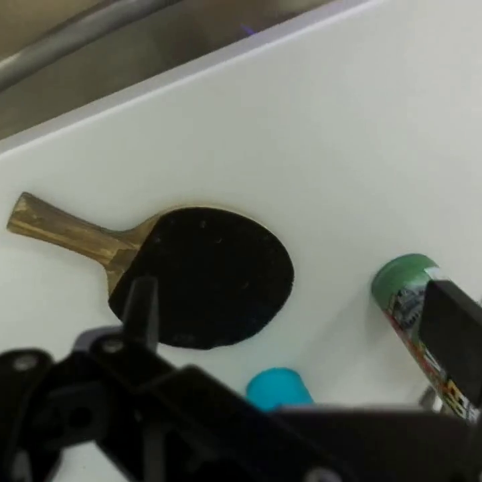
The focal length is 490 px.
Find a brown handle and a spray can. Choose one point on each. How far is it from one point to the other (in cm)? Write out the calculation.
Brown handle: at (39, 221), depth ≈ 37.0 cm
Spray can: at (399, 283), depth ≈ 44.6 cm
Offset in the image plane ≈ 30.7 cm
Depth offset = 44.6 - 37.0 = 7.6 cm
Total distance = sqrt(offset in the image plane^2 + depth offset^2) = sqrt(30.7^2 + 7.6^2) = 31.6 cm
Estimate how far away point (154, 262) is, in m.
0.417
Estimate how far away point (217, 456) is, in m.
0.078
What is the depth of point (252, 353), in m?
0.510
